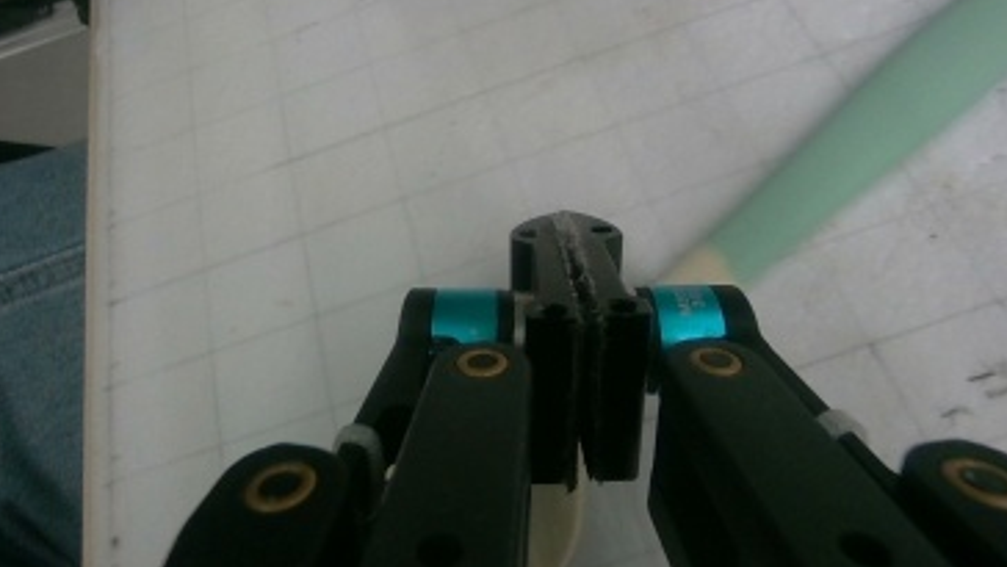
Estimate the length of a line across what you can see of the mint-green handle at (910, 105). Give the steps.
Physical span ≈ 1.7 cm
Endpoints: (878, 68), (933, 133)
Span in the image = √((933 - 878)² + (133 - 68)²) = 85 px
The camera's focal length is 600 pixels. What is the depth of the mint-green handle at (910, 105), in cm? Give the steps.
Distance = focal length · physical span / span in the image = 600 · 1.7 / 85 = 12.0 cm
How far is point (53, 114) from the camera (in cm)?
110.4
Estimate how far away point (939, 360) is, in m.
0.101
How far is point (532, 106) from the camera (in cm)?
13.6
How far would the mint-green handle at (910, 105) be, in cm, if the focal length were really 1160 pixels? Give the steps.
Distance = focal length · physical span / span in the image = 1160 · 1.7 / 85 = 23.2 cm
